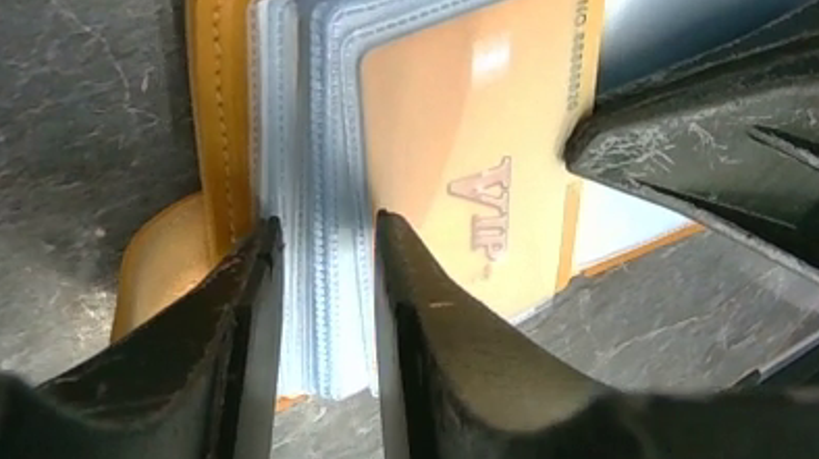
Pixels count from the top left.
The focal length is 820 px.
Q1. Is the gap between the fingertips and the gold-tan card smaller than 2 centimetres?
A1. No

